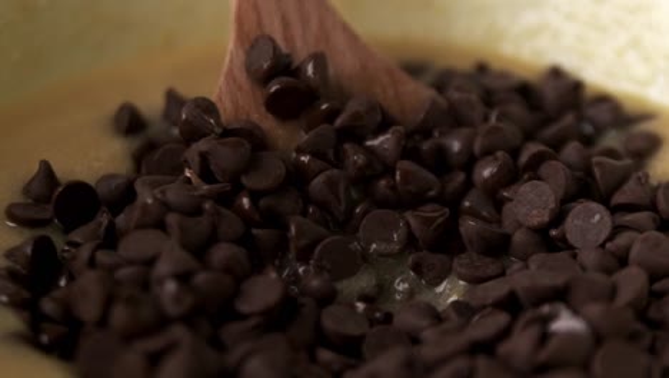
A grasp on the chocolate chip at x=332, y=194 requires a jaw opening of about 1.0 centimetres.
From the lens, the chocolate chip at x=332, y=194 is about 27.2 centimetres away.
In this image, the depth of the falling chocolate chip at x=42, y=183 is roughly 28.0 centimetres.
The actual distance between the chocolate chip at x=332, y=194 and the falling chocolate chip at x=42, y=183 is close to 6.0 centimetres.
